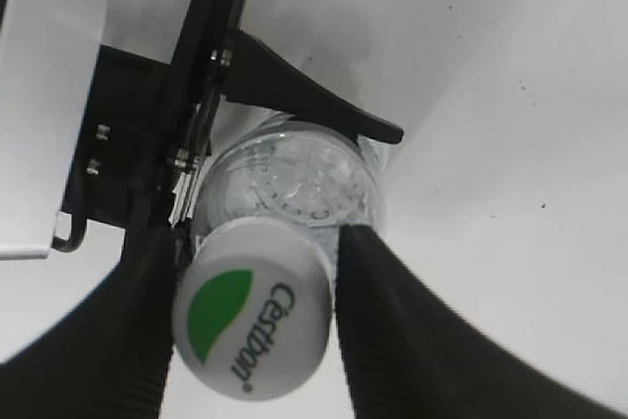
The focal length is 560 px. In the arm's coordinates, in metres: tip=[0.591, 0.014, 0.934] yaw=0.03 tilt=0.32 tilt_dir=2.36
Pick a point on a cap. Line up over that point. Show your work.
Cap: pixel (252, 321)
Where the gripper would land: (258, 269)
Gap right in the picture ≈ 0.001 m
Gap up in the picture ≈ -0.007 m
Picture right, in the arm's axes = (cos(yaw), sin(yaw)) = (cos(0.03), sin(0.03)) = (1.000, 0.030)
Picture up, in the arm's axes = (-sin(yaw), cos(yaw)) = (-0.030, 1.000)
Move = gap right · picture right + gap up · picture up = 0.001 · (1.000, 0.030) + (-0.007) · (-0.030, 1.000) = (0.001, -0.007) m
Target = tip + move = (0.591, 0.014) + (0.001, -0.007) = (0.592, 0.007) m
Distance to move = √(0.001² + (-0.007)²) = 0.007 m
Lined up already (within 0.02 m)? 0.007 < 0.02, so yes
